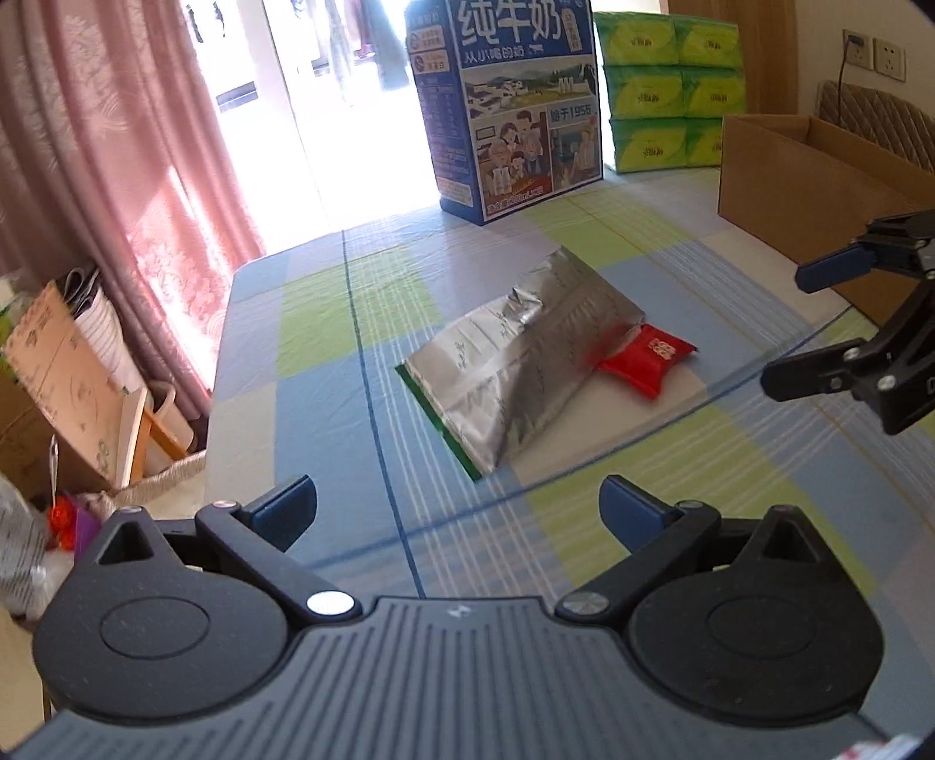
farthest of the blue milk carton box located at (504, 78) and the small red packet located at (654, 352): the blue milk carton box
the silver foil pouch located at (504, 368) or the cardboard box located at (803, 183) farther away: the cardboard box
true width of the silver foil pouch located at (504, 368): 80 mm
